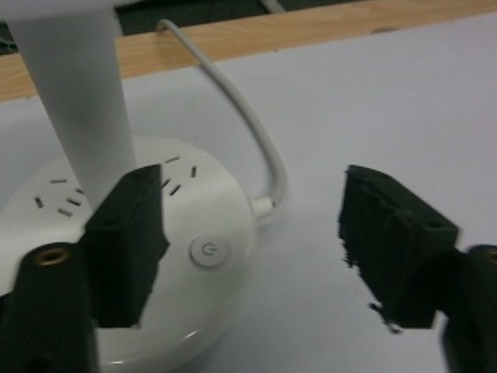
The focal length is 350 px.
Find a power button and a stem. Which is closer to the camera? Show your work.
Power button: pixel (207, 251), depth: about 14.9 cm
Stem: pixel (79, 99), depth: about 9.5 cm
Depths: 9.5 < 14.9
Answer: stem
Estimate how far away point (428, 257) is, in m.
0.07
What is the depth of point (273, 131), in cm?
24.1
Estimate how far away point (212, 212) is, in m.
0.16
